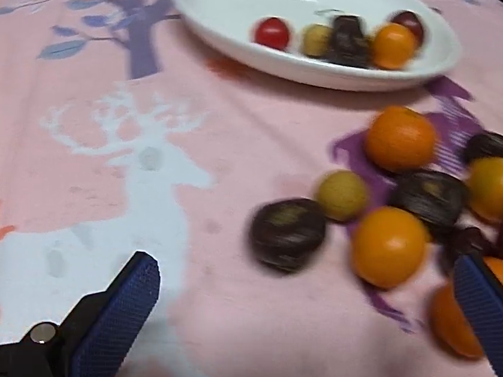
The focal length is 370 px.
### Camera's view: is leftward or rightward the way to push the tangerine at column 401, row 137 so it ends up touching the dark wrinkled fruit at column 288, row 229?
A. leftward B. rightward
A. leftward

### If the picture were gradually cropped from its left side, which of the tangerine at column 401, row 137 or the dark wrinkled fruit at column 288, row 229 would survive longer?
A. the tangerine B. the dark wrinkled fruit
A. the tangerine

